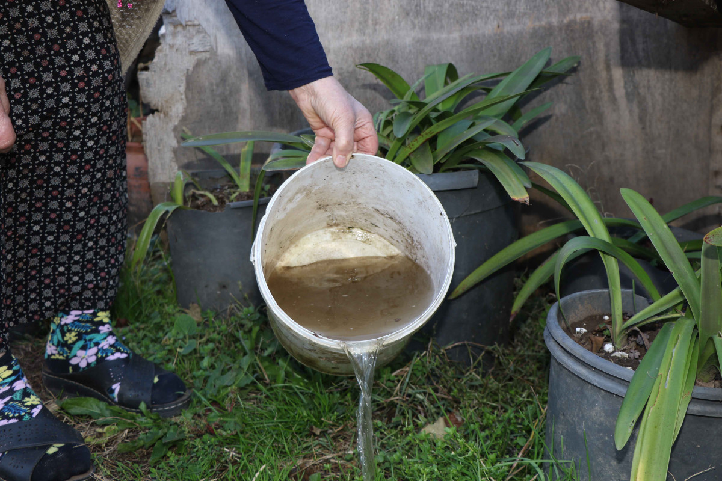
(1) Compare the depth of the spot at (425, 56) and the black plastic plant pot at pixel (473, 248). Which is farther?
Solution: Probably the spot at (425, 56).
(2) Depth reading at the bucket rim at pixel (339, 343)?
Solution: That's 3.3 ft.
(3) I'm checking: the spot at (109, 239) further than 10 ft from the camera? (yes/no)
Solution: no
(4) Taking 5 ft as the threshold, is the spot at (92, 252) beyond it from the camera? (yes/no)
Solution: no
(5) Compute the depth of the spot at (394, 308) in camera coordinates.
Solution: 3.7 ft or so.
